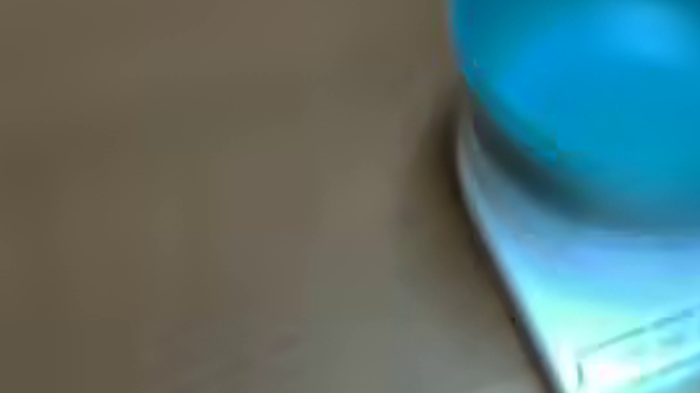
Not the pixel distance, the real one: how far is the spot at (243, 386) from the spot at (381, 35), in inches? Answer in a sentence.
The straight-line distance between the spot at (243, 386) and the spot at (381, 35) is 7.8 in.
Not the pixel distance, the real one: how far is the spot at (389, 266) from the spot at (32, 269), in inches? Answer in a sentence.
The straight-line distance between the spot at (389, 266) and the spot at (32, 269) is 5.9 in.
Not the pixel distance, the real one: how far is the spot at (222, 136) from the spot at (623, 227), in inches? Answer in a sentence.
The straight-line distance between the spot at (222, 136) and the spot at (623, 227) is 7.7 in.
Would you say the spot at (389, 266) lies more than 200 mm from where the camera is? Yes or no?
yes
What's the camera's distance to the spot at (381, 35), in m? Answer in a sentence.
The z-distance from the camera to the spot at (381, 35) is 0.443 m.
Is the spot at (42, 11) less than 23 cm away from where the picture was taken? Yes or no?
no
